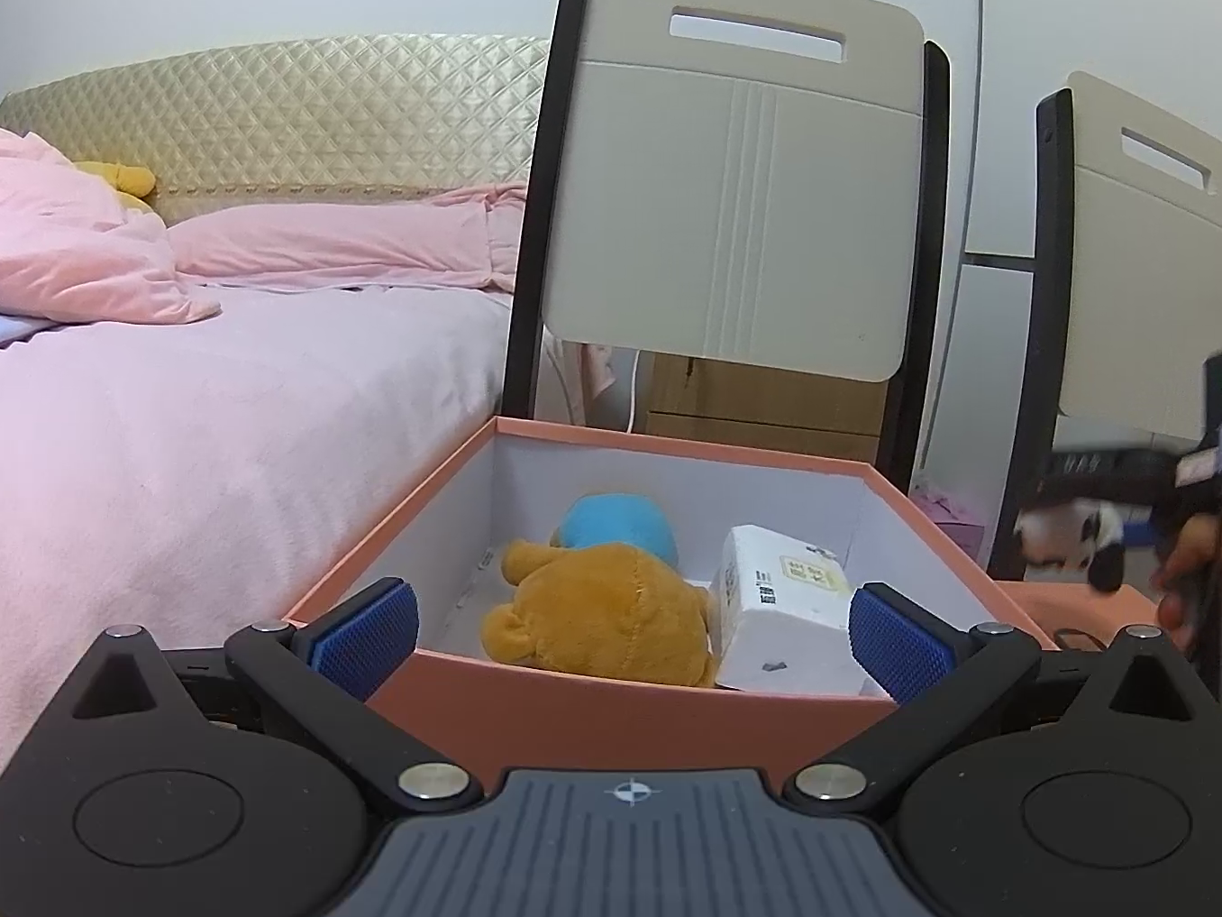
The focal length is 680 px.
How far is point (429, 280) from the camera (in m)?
0.881
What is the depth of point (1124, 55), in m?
0.757
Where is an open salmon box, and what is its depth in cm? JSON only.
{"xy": [630, 709], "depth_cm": 20.0}
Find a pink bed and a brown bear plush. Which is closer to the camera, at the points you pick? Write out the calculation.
Pink bed: at (143, 434), depth ≈ 22.6 cm
Brown bear plush: at (603, 614), depth ≈ 34.2 cm
Comparison: 22.6 < 34.2
Closer: pink bed
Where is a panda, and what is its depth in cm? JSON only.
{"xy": [1076, 533], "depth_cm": 29.9}
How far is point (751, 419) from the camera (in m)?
1.012
